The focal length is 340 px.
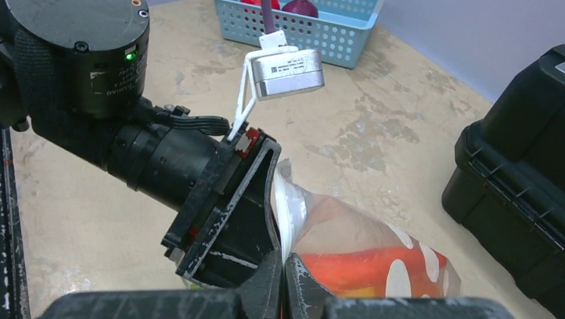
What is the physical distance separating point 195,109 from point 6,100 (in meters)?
0.34

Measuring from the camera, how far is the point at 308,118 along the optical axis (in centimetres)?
53.8

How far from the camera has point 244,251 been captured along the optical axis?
217 mm

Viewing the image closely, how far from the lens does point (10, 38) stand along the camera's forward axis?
0.18m

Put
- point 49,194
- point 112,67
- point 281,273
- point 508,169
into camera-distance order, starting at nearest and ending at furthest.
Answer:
point 281,273 → point 112,67 → point 508,169 → point 49,194

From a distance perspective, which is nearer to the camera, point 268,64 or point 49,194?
point 268,64

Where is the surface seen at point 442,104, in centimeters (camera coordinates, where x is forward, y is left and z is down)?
(57.0, -26.9, -9.2)

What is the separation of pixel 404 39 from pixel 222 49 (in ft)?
1.22

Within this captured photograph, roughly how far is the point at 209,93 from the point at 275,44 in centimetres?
36.7

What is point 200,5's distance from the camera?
781 mm

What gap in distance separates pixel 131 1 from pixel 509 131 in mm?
320

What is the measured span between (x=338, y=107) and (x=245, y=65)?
373mm

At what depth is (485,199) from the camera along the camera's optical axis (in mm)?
357

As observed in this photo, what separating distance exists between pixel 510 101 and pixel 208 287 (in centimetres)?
29.8

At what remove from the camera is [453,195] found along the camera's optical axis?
0.40 meters

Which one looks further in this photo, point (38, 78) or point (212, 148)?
point (212, 148)

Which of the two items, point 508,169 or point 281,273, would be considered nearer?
point 281,273

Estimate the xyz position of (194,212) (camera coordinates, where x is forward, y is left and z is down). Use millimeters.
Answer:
(207, 53, 32)

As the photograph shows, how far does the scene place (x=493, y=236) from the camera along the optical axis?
368 millimetres

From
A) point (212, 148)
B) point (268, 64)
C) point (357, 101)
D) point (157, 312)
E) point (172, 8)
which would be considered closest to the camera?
point (157, 312)

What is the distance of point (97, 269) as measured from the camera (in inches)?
14.44

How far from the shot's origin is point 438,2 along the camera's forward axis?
2.069 feet

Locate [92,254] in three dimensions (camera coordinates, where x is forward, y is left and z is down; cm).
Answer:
(37.8, 21.2, 10.6)
